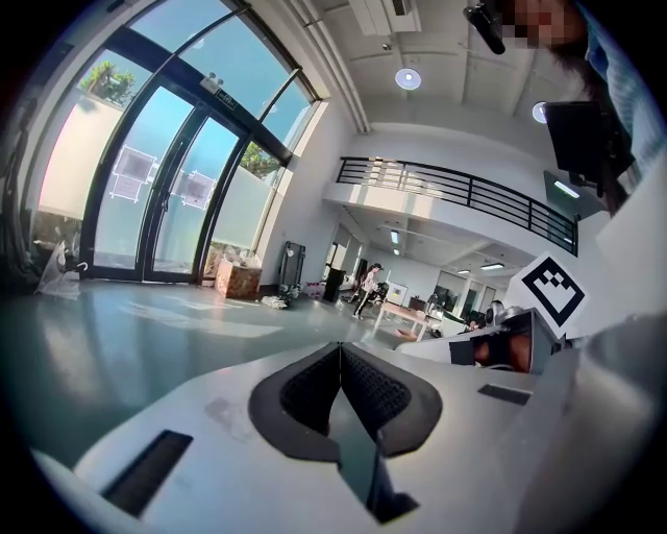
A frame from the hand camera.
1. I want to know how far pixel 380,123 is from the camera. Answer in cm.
About 329.8 cm.
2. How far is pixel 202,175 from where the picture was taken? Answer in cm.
It's roughly 154.3 cm from the lens.
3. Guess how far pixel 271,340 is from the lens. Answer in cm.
I'd estimate 148.2 cm.
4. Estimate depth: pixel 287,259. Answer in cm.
Roughly 309.6 cm.
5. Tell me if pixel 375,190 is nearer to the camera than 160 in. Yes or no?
yes
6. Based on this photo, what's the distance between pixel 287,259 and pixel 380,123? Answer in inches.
Around 167.2 in.
